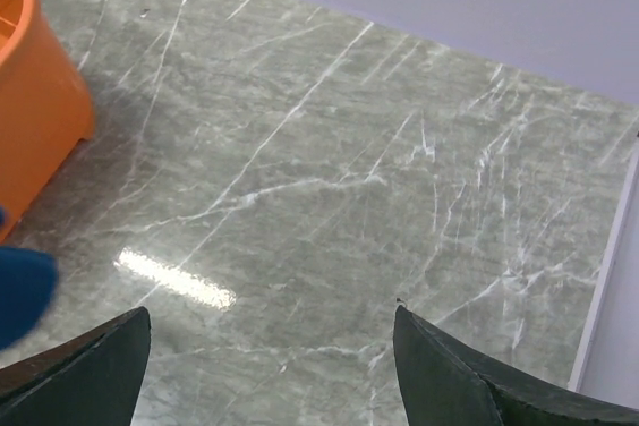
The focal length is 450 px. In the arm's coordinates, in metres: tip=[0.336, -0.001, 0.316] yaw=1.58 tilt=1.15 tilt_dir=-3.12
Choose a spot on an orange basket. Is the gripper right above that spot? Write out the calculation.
Orange basket: pixel (2, 108)
Spot straight below the gripper: (296, 366)
Offset right in the image ~ -0.245 m
Offset up in the image ~ 0.208 m
Image right, in the arm's axes = (cos(yaw), sin(yaw)) = (cos(1.58), sin(1.58)) = (-0.009, 1.000)
Image up, in the arm's axes = (-sin(yaw), cos(yaw)) = (-1.000, -0.009)
Move = offset right * image right + offset up * image up = -0.245 * (-0.009, 1.000) + 0.208 * (-1.000, -0.009) = (-0.206, -0.247) m
Goal = tip + move = (0.336, -0.001) + (-0.206, -0.247) = (0.130, -0.248) m
Distance to move = sqrt((-0.206)**2 + (-0.247)**2) = 0.322 m
Lined up (within 0.02 m)? 0.322 >= 0.02, so no
